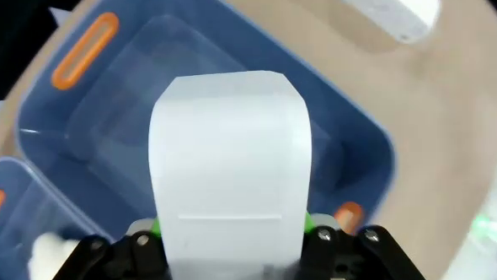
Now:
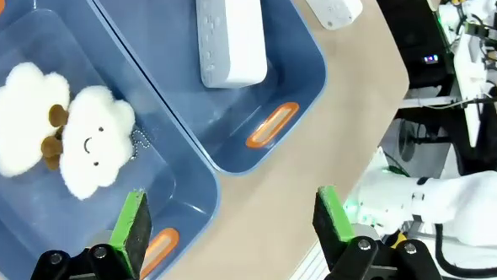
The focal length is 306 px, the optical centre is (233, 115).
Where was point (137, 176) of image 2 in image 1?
out of view
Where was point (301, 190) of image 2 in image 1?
hidden
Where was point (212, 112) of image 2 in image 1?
hidden
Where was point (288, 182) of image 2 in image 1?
hidden
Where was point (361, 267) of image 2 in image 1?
on the gripper
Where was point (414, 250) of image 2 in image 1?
on the gripper
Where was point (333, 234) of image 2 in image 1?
on the gripper
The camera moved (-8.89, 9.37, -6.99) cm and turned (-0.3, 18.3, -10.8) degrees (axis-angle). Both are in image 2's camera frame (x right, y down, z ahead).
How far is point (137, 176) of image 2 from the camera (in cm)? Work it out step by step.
In image 1: out of view, so can't triangulate
Depth by eye ≈ 31.2 cm
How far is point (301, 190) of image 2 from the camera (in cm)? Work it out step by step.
In image 1: hidden, so can't triangulate
Depth by eye ≈ 40.3 cm
